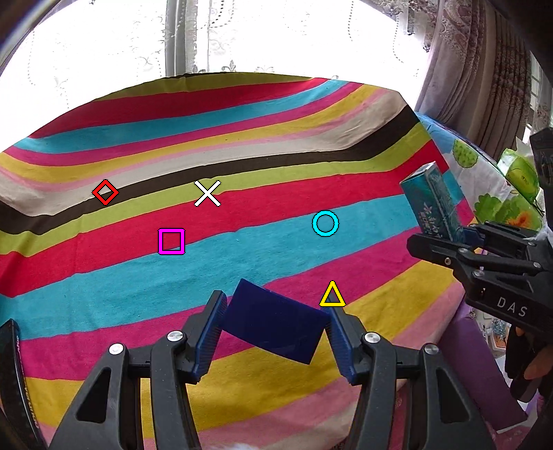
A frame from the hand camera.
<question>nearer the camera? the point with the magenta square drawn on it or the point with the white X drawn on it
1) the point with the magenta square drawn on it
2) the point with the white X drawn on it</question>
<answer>1</answer>
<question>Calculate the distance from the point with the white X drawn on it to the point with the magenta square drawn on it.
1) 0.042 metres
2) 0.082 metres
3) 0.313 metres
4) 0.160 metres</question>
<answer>2</answer>
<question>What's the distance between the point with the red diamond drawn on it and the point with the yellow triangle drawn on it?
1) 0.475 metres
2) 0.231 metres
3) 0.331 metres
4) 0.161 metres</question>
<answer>3</answer>
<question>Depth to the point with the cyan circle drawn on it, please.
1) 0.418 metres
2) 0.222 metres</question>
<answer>2</answer>
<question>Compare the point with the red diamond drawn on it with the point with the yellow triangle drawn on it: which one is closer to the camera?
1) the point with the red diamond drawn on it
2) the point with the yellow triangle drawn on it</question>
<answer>2</answer>
